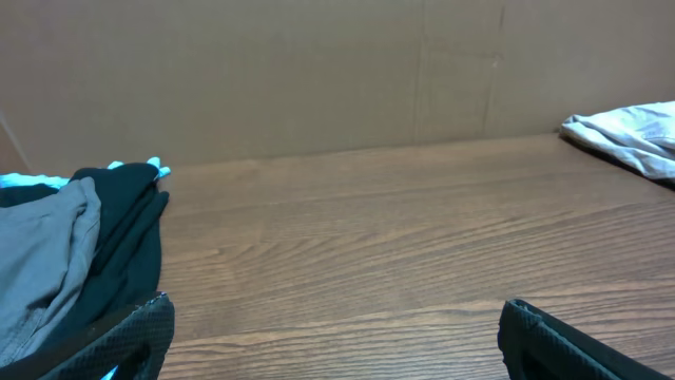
1. Estimate how far the black cloth near (122, 278) sits to the left or right of the gripper tips. (in meters)
left 0.209 m
2. How far laterally do the gripper fingers have to travel to be aligned with the grey cloth near (50, 225)? (in meters)
left 0.304 m
3. Compute the distance along the gripper's forward axis from the finger tips to the black cloth near (122, 278). (in meters)
0.186 m
